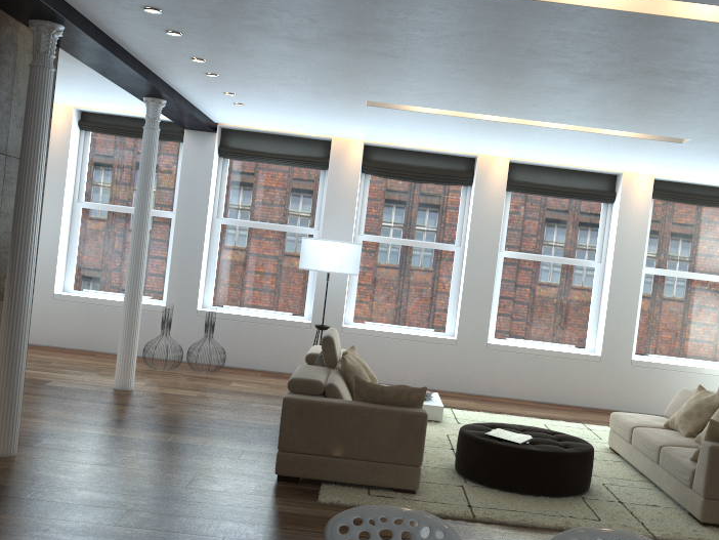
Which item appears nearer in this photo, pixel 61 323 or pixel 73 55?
pixel 73 55

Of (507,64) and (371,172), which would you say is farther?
(371,172)

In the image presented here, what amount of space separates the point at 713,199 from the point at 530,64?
6.50 meters

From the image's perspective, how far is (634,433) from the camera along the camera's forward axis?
787 cm

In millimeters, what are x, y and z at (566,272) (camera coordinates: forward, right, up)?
(11694, 2692, -26)

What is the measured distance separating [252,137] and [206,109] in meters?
1.62

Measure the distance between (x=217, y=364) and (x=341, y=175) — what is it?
2830 mm

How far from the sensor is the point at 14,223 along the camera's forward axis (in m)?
6.11

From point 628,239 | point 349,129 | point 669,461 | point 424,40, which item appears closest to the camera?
point 424,40

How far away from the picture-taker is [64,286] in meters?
11.8

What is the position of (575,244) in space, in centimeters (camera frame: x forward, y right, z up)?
(1173, 281, 33)

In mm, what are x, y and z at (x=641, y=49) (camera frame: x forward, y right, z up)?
(5282, 1655, 1291)

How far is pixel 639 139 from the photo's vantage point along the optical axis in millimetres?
8571

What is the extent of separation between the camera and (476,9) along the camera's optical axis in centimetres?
489

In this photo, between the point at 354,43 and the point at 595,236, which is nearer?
the point at 354,43

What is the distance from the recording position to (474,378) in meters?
11.4

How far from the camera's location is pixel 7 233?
21.2 ft

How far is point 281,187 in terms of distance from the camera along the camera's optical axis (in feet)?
38.7

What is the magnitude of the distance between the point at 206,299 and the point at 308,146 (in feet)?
7.79

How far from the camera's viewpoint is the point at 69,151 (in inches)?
451

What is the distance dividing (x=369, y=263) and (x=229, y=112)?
279 centimetres

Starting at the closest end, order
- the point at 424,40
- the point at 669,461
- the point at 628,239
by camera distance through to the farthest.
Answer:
the point at 424,40 → the point at 669,461 → the point at 628,239

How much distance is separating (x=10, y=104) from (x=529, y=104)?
155 inches
